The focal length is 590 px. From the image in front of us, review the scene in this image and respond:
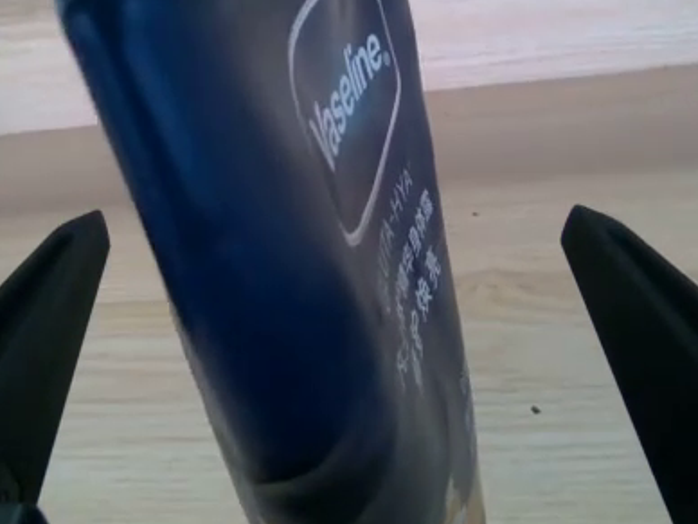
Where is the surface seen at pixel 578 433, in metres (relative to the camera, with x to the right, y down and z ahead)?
(0.082, 0.062, 0.222)

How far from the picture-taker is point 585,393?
0.768 ft

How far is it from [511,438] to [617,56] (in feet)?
1.071

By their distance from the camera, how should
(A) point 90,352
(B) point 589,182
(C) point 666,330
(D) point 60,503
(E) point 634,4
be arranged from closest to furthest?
(C) point 666,330
(D) point 60,503
(A) point 90,352
(B) point 589,182
(E) point 634,4

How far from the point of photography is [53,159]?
0.438m

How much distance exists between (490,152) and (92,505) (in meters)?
0.285

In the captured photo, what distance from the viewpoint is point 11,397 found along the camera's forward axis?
3.04 inches

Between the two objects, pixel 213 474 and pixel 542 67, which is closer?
pixel 213 474

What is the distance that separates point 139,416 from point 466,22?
339 mm

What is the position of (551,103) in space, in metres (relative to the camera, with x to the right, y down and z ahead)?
(0.136, -0.107, 0.410)

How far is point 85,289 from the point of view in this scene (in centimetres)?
10.4

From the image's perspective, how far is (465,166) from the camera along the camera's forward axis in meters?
0.359

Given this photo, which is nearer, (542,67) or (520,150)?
(520,150)

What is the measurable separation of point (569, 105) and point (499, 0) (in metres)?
0.086

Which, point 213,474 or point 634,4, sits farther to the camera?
point 634,4

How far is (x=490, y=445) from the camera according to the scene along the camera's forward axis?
22.1 centimetres

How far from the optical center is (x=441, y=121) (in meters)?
0.407

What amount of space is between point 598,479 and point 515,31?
32.2cm

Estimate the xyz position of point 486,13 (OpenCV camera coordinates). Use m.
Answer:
(0.095, -0.173, 0.417)

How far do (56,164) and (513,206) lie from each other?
328mm

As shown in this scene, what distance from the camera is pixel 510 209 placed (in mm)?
322

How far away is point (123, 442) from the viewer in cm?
23.4

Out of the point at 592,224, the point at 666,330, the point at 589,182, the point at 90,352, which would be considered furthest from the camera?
the point at 589,182
